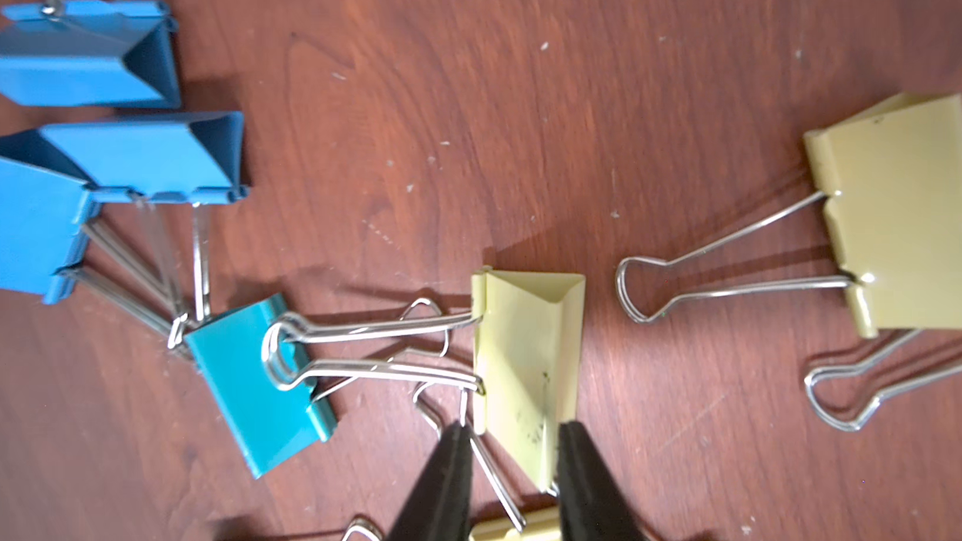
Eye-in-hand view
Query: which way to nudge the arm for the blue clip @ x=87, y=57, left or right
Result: Left
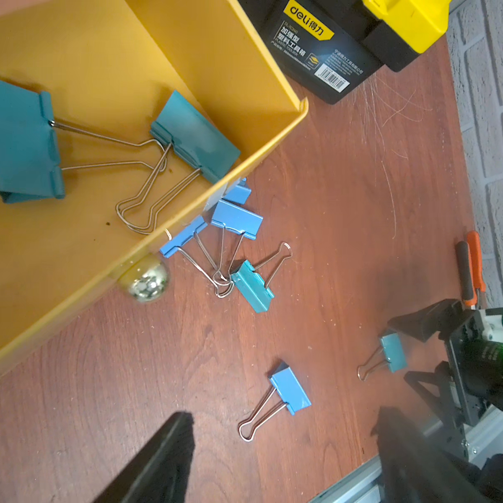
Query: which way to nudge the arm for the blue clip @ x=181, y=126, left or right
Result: Left
